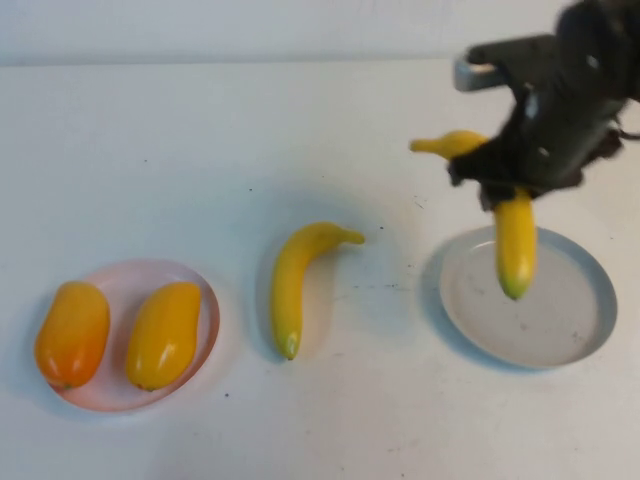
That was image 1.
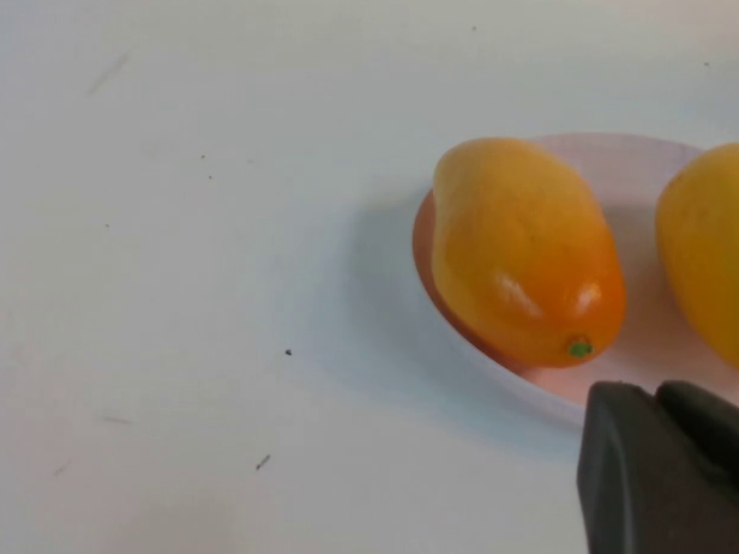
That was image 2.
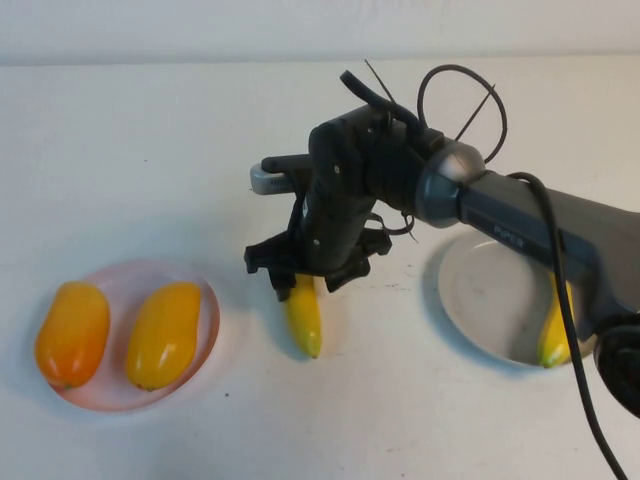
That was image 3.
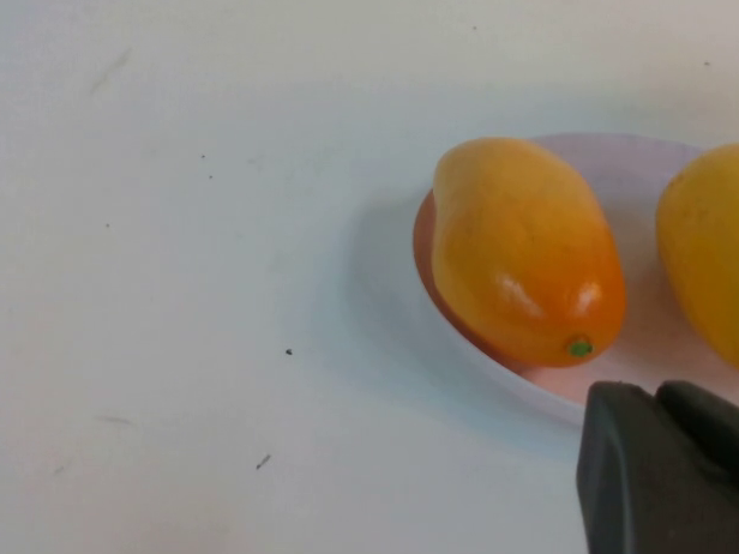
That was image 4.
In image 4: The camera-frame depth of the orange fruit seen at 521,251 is 243mm.
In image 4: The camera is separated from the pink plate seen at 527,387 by 254mm.
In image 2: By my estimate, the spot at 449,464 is 246mm from the camera.
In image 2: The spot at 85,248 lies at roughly 340mm from the camera.
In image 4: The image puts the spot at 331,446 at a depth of 253mm.
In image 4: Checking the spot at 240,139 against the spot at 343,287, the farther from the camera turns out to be the spot at 240,139.
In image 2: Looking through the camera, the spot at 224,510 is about 236mm away.
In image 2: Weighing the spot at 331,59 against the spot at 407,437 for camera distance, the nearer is the spot at 407,437.
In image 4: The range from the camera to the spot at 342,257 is 328mm.
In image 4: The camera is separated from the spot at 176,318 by 303mm.
